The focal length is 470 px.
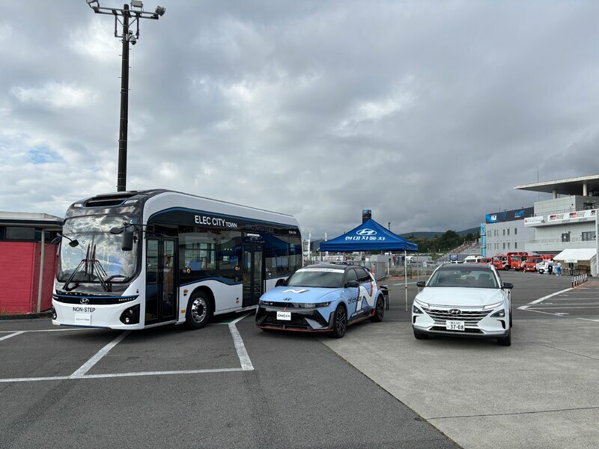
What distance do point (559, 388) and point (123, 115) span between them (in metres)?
12.5

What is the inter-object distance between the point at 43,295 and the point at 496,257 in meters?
67.6

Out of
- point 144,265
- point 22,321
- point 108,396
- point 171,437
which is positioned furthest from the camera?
point 22,321

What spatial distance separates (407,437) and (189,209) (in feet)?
25.1

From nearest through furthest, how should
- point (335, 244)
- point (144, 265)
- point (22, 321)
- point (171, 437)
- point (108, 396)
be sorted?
1. point (171, 437)
2. point (108, 396)
3. point (144, 265)
4. point (22, 321)
5. point (335, 244)

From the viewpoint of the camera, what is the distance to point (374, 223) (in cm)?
1633

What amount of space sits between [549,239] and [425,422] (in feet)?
273

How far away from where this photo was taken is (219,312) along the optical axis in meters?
11.5

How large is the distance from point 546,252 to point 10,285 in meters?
82.0

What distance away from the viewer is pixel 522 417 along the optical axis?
4.92 meters

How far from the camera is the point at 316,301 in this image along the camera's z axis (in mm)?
9211

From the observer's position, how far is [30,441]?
14.0ft

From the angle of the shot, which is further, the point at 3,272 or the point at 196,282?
the point at 3,272

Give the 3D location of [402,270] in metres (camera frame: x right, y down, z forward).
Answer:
(10.20, 4.56, 46.09)

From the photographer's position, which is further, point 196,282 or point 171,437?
point 196,282

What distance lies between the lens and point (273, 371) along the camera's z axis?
6.86 m

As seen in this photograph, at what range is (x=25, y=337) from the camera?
9891mm

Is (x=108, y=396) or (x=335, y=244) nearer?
(x=108, y=396)

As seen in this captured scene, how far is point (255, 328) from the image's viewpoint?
1086 cm

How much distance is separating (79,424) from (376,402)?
3213mm

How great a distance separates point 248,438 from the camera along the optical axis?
4.33 metres

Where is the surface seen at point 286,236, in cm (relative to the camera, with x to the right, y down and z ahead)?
(-43, 41, 1529)

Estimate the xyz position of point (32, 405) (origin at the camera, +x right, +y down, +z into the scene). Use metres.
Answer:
(-3.06, 2.07, 5.32)
